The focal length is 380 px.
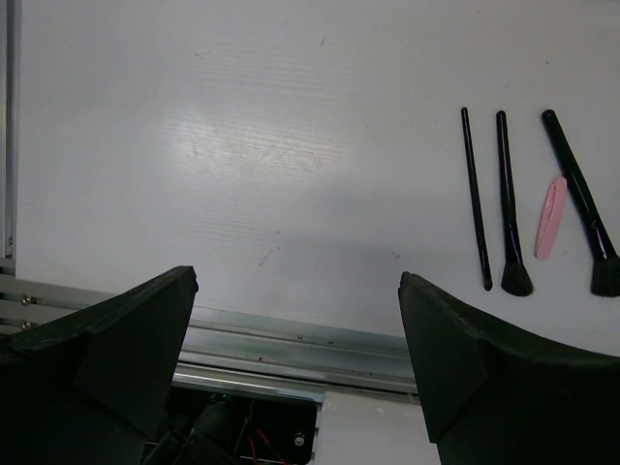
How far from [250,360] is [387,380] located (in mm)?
149

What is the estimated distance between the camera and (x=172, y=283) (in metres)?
0.13

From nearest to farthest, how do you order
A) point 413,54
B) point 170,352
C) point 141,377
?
1. point 141,377
2. point 170,352
3. point 413,54

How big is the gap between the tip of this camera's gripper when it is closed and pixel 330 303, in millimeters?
242

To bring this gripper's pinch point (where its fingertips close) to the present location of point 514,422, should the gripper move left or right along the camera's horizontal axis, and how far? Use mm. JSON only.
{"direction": "right", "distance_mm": 42}

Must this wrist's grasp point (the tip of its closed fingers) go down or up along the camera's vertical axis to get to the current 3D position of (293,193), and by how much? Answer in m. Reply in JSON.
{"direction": "up", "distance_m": 0.058}

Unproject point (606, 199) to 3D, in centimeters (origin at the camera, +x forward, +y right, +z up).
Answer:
(35.7, 28.1, 3.5)

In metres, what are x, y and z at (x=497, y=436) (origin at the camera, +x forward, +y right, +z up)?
(0.073, 0.036, -0.039)

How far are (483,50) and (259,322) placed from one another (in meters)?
0.34

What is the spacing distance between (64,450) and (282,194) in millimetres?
308

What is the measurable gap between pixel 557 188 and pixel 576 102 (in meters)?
0.08

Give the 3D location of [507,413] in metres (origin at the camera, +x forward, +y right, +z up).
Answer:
(0.068, 0.036, -0.032)

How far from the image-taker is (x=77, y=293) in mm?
398

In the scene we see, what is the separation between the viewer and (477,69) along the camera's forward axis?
347 mm

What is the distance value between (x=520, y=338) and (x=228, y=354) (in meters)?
0.37

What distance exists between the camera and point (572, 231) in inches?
14.26

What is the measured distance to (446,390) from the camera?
0.10m

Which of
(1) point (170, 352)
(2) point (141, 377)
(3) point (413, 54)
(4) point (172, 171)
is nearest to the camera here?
(2) point (141, 377)

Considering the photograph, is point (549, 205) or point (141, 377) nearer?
point (141, 377)

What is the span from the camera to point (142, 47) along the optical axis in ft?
1.18

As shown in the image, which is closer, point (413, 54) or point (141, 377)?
point (141, 377)

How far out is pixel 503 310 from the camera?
37.6 centimetres

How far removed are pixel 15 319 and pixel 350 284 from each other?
37.0 cm

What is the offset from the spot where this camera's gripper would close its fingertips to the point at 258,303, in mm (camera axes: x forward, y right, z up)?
(239, -47, -52)

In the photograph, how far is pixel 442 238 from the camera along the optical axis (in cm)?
37.0

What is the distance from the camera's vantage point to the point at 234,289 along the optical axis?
15.27 inches
